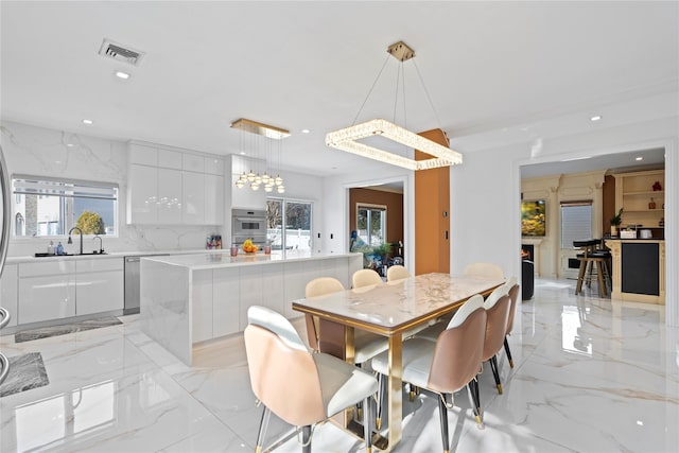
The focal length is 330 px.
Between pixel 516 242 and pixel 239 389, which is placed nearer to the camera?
pixel 239 389

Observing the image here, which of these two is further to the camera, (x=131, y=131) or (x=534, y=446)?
(x=131, y=131)

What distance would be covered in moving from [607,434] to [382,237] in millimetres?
8118

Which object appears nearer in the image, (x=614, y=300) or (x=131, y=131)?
(x=131, y=131)

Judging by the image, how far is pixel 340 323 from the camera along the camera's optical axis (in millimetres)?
1912

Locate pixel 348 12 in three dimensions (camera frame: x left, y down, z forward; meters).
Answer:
(-0.06, -1.38, 2.13)

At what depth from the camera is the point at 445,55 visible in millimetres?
2643

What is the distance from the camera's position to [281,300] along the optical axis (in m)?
3.88

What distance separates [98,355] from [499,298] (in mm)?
3521

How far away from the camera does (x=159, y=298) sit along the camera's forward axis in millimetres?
3373

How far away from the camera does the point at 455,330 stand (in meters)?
1.63

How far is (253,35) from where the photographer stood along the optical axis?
2385mm

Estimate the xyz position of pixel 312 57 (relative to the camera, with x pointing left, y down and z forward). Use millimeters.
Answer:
(218, -1362, 2676)

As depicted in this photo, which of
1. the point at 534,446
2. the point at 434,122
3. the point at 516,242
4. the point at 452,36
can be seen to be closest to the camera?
the point at 534,446

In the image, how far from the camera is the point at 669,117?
3996 mm

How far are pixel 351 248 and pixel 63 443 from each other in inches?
284

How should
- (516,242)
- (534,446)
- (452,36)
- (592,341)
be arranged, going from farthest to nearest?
(516,242)
(592,341)
(452,36)
(534,446)

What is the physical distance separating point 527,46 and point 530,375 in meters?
2.58

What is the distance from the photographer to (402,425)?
2004 millimetres

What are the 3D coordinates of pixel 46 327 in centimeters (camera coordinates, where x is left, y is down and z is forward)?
(359, 123, 406)

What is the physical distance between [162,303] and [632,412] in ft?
12.7

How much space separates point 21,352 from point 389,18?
4.39m

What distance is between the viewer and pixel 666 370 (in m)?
2.74
